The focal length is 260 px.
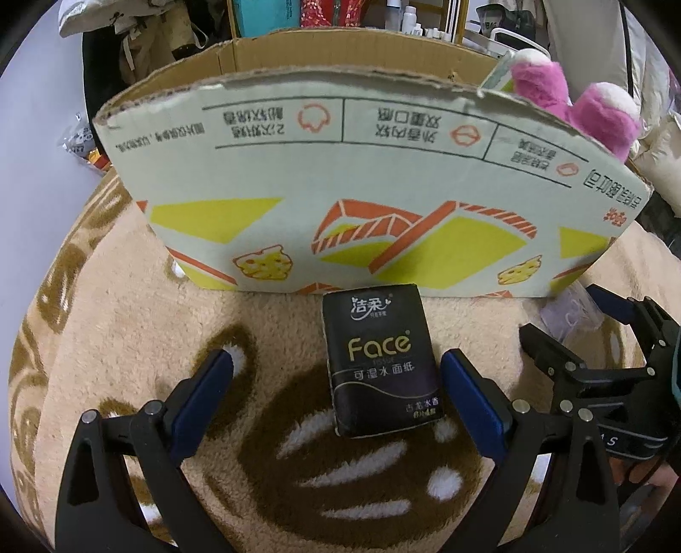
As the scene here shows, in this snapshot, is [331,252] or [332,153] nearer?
[332,153]

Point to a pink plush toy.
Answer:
(605, 120)

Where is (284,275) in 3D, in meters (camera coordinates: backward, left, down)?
(-0.119, 0.024, -0.001)

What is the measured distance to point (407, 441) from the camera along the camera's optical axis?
0.345 ft

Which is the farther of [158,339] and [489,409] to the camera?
[158,339]

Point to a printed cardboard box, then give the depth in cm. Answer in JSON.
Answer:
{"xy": [340, 179], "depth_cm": 7.2}

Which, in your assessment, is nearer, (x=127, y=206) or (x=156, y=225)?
(x=156, y=225)

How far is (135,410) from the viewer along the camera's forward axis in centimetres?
10.0

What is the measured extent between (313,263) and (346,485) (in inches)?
4.17

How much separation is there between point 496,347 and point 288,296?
4.77 inches

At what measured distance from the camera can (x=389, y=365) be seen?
102 millimetres

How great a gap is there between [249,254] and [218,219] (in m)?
0.02

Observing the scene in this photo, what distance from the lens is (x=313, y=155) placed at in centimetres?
6.4

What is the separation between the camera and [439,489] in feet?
0.30

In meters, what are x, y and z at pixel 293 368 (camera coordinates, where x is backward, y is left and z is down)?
(-0.122, 0.021, 0.044)

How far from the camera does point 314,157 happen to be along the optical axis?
65 millimetres

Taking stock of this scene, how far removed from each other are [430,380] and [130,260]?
0.21m

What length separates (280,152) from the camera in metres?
0.06

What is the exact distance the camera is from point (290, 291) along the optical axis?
133mm
